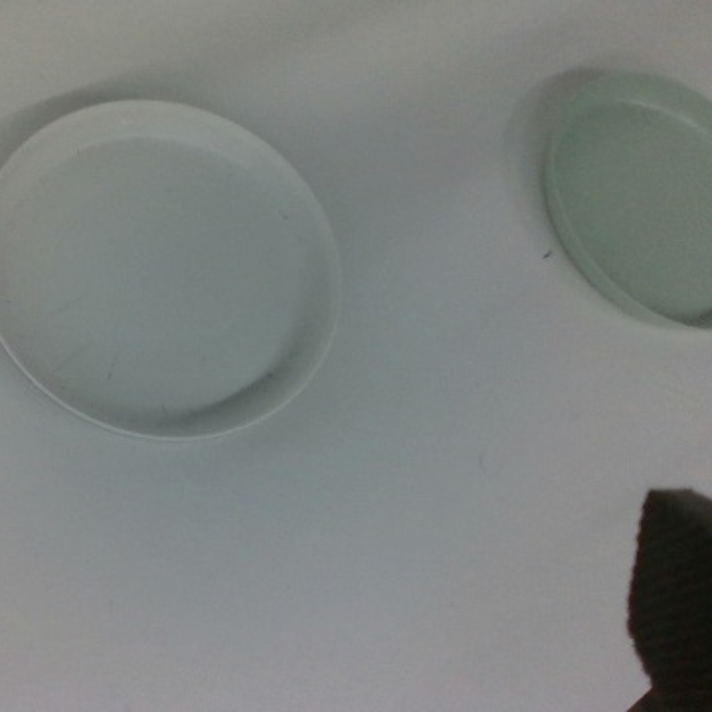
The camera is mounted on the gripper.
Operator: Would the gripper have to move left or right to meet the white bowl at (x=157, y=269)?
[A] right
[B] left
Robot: [B]
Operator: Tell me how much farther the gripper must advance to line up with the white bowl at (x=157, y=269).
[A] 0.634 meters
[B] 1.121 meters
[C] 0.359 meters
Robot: [C]
